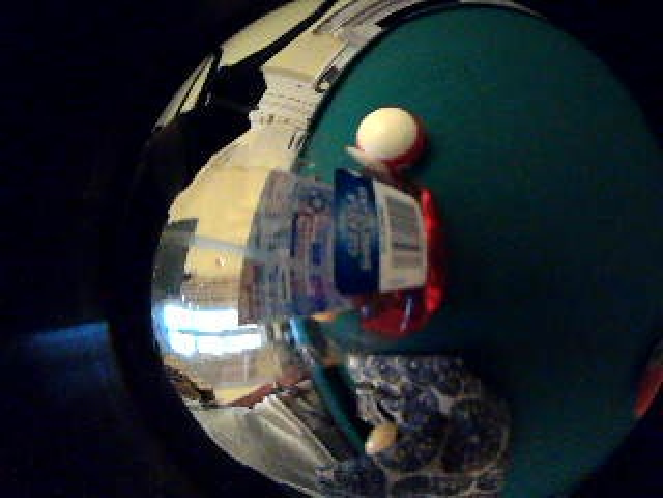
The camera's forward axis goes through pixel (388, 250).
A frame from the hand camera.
Looking at this photo, what's the depth of the spot at pixel (460,245), in centimetres?
11.6
Work out whether the spot at pixel (479,144) or the spot at pixel (332,144) is the more distant one.
spot at pixel (332,144)
What's the depth of the spot at pixel (496,318) in this frame, in centimetres?
9.0
please estimate depth for the spot at pixel (494,316)
(in centimetres)
9.2
Are the camera and the spot at pixel (465,247) separated by more than 6.5 cm?
Yes
Can you tell how far the spot at pixel (496,223) is from the camera, in centimetres?
9.7
dist the spot at pixel (479,144) to the spot at pixel (332,144), in centimetres?
37.2
